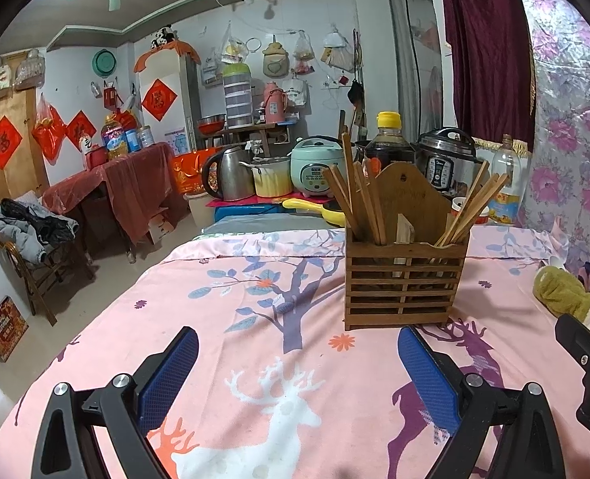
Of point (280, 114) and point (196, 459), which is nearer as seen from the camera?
point (196, 459)

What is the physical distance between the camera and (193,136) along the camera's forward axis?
2103mm

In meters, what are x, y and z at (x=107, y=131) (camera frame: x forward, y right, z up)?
(1.225, -1.282, 0.773)

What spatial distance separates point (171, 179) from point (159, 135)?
0.618 m

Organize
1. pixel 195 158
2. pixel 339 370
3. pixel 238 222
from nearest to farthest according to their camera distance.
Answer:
pixel 339 370 → pixel 238 222 → pixel 195 158

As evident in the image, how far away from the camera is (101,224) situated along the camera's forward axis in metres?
1.888

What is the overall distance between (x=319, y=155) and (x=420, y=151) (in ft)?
1.229

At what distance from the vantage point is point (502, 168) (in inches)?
21.44

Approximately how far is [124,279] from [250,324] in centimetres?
156.8

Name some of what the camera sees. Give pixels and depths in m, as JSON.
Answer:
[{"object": "pink deer-print cloth", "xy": [289, 408], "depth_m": 0.195}]

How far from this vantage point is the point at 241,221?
78.5 cm

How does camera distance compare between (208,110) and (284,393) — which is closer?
(284,393)

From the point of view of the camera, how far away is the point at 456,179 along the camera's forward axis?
760 millimetres

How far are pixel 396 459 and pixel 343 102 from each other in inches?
97.57

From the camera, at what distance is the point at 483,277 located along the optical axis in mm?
353

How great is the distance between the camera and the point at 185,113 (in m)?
1.948

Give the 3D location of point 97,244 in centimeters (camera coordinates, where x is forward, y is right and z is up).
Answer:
(184.9, -191.7, -0.4)

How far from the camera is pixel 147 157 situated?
157.3cm
